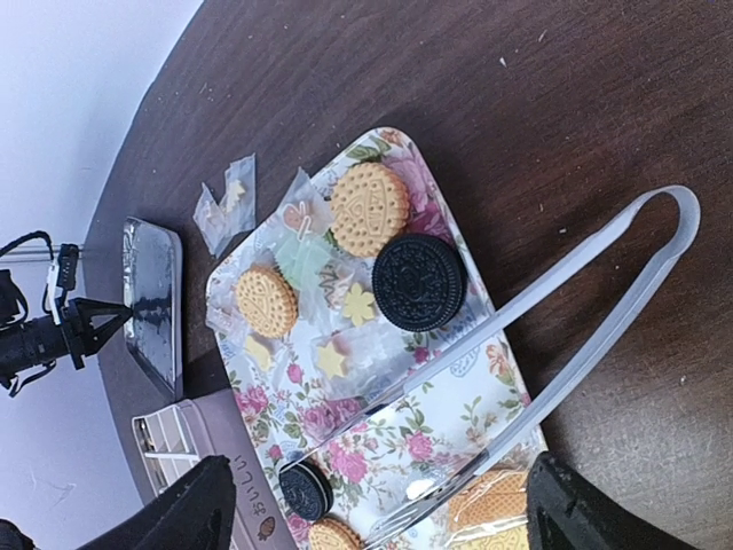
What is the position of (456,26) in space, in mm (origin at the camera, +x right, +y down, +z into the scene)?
(44, -127, 172)

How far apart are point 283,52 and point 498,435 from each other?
28.4cm

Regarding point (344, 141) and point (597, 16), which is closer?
point (597, 16)

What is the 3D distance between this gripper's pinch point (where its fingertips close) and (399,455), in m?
0.12

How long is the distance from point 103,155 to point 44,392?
0.50 m

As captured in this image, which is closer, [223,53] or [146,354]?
[223,53]

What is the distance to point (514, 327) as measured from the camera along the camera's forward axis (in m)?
0.17

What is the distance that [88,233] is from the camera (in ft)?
2.12

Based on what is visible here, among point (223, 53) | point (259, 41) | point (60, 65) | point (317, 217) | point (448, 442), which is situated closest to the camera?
point (448, 442)

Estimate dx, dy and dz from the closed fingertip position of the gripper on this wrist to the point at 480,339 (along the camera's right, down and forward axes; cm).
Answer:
(4.0, -2.8, 5.3)

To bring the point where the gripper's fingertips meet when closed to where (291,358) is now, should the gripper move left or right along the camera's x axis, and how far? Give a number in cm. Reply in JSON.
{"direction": "left", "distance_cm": 5.5}

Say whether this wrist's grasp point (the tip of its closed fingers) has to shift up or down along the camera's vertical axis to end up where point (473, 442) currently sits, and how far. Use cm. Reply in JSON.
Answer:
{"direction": "down", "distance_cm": 2.9}

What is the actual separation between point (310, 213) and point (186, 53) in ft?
1.03

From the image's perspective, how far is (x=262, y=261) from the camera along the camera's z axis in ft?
0.80

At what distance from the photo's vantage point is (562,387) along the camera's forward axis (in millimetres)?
147

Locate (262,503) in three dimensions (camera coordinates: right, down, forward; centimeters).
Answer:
(-8.7, 18.3, 26.2)

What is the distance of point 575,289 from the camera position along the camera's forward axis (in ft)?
0.48

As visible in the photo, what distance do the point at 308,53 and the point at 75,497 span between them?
874 millimetres

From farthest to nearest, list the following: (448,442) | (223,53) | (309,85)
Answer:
1. (223,53)
2. (309,85)
3. (448,442)

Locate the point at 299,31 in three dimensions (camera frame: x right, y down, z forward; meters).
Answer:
(-0.053, -0.174, 0.242)

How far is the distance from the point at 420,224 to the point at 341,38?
0.446ft

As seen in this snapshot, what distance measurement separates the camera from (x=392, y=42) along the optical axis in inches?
7.71

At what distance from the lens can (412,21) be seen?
0.612ft

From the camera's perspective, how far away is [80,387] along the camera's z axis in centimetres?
63.6

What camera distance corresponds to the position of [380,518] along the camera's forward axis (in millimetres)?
211

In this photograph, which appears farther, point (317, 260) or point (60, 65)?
point (60, 65)

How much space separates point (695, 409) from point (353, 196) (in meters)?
0.19
